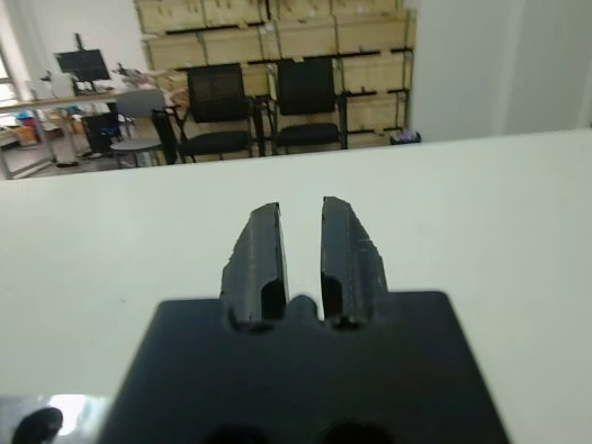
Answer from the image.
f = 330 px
Find the depth of the point at (223, 92). [centimetres] Reply in plain English.
Estimated at 215.6 cm.
How far is the point at (61, 244) from me, looking through this camera? [centimetres] Reply in plain English.
The point at (61, 244) sits about 36.5 cm away.
From the camera, how far is the point at (181, 283)? [centimetres] Reply in plain English.
The depth is 27.7 cm.
quick q: the point at (312, 262) farther from cam than the point at (549, 181)?
No
Determine the distance from the point at (181, 283) to the point at (56, 326). [centimetres] Reply in plain English.
I get 8.8 cm.
What depth does the camera see the point at (152, 143) at? [centimetres] Reply in plain English.
Around 207.7 cm.
Give the depth of the point at (56, 326) relative to the camera. [centimetres] Reply in plain English.
It's roughly 24.6 cm from the lens.
